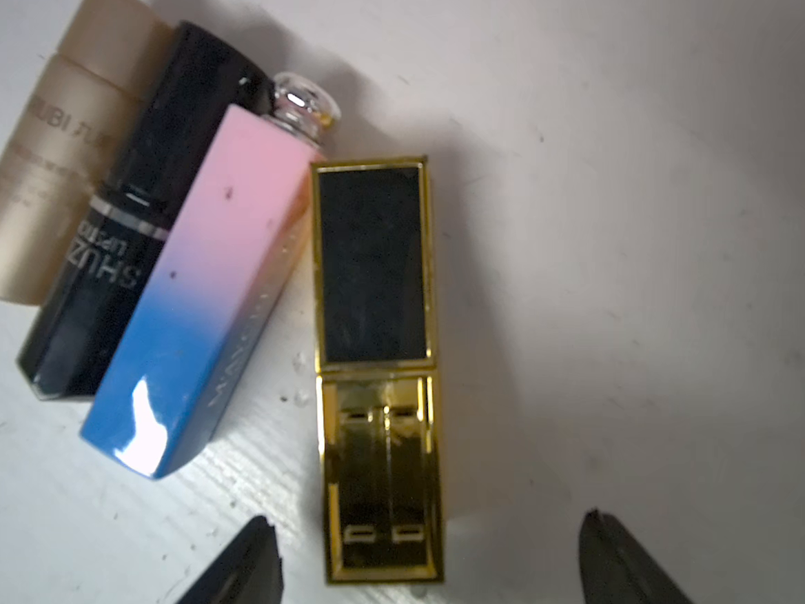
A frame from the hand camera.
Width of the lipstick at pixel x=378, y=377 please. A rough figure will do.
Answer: 1 inch
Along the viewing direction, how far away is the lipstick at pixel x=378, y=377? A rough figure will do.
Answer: 3 inches
